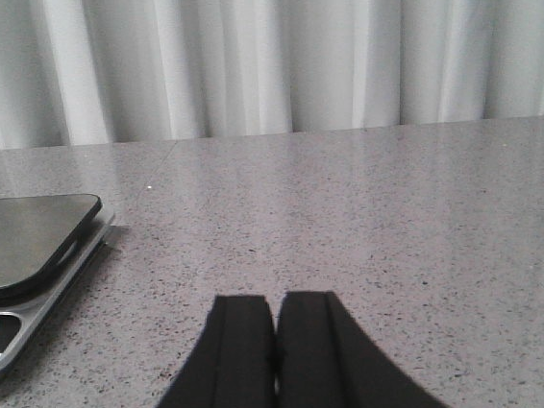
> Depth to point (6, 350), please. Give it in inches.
Approx. 9.4 inches.
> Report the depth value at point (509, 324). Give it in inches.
Approx. 10.5 inches.
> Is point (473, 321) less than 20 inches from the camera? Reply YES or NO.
YES.
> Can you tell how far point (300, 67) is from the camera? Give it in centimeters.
Approx. 69.0 centimeters.
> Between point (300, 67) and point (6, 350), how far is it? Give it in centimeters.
Approx. 55.6 centimeters.
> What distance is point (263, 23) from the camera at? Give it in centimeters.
Approx. 64.1 centimeters.
